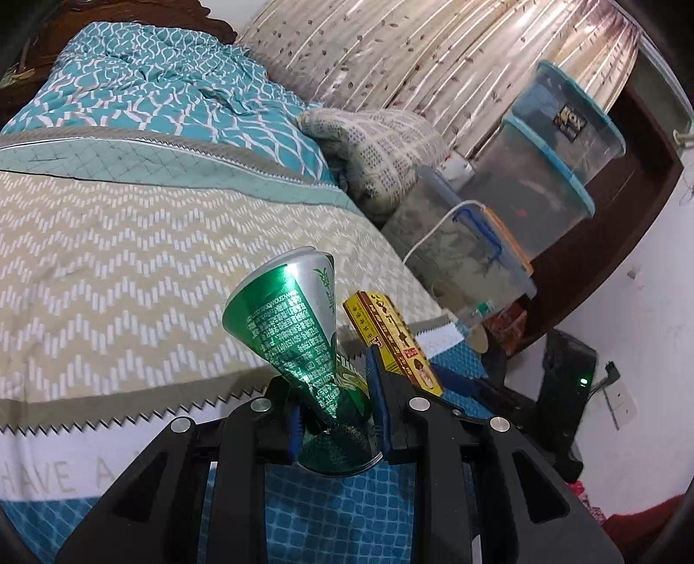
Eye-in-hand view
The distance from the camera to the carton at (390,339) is 227 mm.
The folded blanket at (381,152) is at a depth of 652 mm.
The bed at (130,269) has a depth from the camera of 177 mm.
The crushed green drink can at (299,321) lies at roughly 85 mm from the camera.
